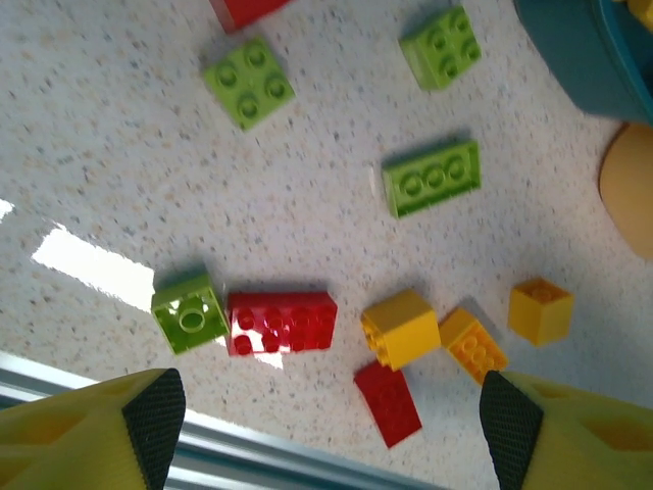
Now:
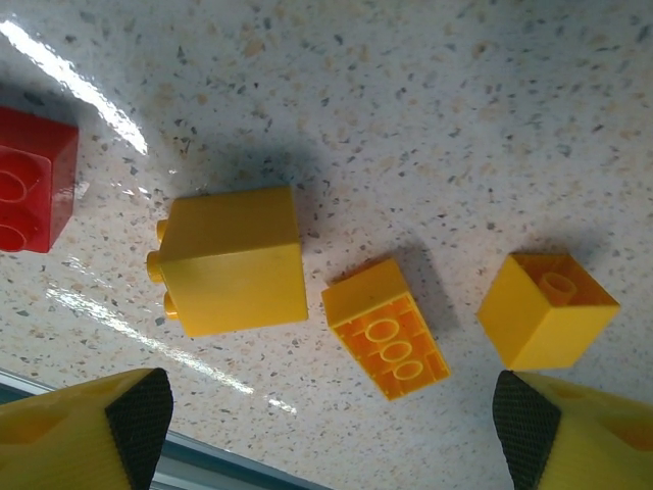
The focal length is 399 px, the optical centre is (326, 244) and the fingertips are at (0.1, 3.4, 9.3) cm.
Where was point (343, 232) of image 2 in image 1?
[434, 302]
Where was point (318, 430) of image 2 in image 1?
[441, 436]
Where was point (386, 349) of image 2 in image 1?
[473, 355]
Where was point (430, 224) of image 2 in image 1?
[470, 285]
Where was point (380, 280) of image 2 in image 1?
[460, 318]
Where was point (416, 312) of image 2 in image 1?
[483, 330]
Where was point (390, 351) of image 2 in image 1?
[475, 356]
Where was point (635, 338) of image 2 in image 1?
[598, 313]
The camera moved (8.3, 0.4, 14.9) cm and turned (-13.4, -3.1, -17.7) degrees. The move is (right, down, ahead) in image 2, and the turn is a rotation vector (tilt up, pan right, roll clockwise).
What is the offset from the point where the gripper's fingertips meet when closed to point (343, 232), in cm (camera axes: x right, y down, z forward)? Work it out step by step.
Match in image 1: (434, 302)
Lens distortion: small
Without the rotation = (434, 302) rotated by (13.4, 3.1, 17.7) degrees = (447, 243)
Disparity in x = 447 − 343 = 104 px
Pixels from centre = 447 − 326 = 121 px
Depth = (focal length × move right − pixels from centre × move ahead) ÷ disparity = (399 × 8.3 − 121 × 14.9) ÷ 104 = (3311.7 − 1802.9) ÷ 104 = 1508.8 ÷ 104 = 14.5 cm
Right of the camera = (x − centre x) × depth ÷ focal length = (343 − 326) × 14.5 ÷ 399 = 0.6 cm
Down from the camera = (y − centre y) × depth ÷ focal length = (232 − 244) × 14.5 ÷ 399 = -0.4 cm
Offset = (right, down, depth) − fingertips = (0.6, -0.4, 14.5) − (0.1, 3.4, 9.3) = (0.5, -3.8, 5.2) cm
Would closing now pinch that exact spot? no
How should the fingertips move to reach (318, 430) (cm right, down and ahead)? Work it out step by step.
Match in image 1: (441, 436)
Lens distortion: small
Without the rotation = (441, 436) rotated by (13.4, 3.1, 17.7) degrees = (408, 360)
Disparity in x = 408 − 318 = 90 px
Pixels from centre = 408 − 326 = 82 px
Depth = (focal length × move right − pixels from centre × move ahead) ÷ disparity = (399 × 8.3 − 82 × 14.9) ÷ 90 = (3311.7 − 1221.8) ÷ 90 = 2089.9 ÷ 90 = 23.2 cm
Right of the camera = (x − centre x) × depth ÷ focal length = (318 − 326) × 23.2 ÷ 399 = -0.5 cm
Down from the camera = (y − centre y) × depth ÷ focal length = (430 − 244) × 23.2 ÷ 399 = 10.8 cm
Offset = (right, down, depth) − fingertips = (-0.5, 10.8, 23.2) − (0.1, 3.4, 9.3) = (-0.6, 7.4, 13.9) cm
Would closing now pinch that exact spot? no
